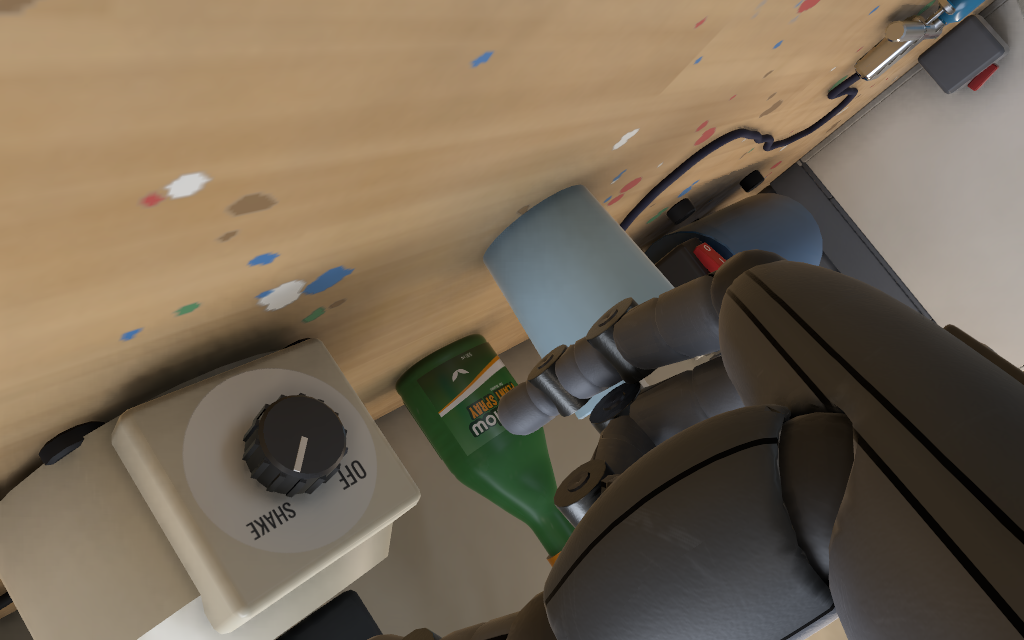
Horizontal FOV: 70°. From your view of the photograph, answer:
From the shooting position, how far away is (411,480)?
279mm

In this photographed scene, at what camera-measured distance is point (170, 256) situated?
0.617 ft

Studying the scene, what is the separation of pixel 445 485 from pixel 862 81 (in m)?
0.51

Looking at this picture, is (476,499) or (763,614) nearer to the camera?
(763,614)

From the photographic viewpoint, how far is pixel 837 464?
74 mm

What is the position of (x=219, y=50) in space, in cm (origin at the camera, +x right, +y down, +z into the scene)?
(-5.4, -5.0, 13.6)

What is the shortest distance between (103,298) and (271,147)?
0.195 feet

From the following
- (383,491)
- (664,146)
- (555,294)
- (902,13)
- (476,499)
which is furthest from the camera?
(476,499)

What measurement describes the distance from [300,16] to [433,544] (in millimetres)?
517

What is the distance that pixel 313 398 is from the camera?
0.25 meters

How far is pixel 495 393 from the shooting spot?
52.1cm

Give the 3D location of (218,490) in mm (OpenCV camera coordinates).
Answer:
(-94, 55, 236)

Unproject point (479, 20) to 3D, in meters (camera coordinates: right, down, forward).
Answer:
(-0.008, -0.074, 0.181)

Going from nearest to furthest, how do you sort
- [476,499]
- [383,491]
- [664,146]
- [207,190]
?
[207,190] < [383,491] < [664,146] < [476,499]

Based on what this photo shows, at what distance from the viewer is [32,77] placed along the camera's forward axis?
0.379 ft

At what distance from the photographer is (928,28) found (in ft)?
1.71

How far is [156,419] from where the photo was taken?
237 millimetres

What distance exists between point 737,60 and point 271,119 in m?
0.26

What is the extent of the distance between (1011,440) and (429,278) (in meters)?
0.30

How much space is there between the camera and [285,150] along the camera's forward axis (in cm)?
17.8

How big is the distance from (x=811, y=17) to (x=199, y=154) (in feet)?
1.05

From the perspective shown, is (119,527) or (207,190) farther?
(119,527)

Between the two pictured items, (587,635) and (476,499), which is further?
(476,499)
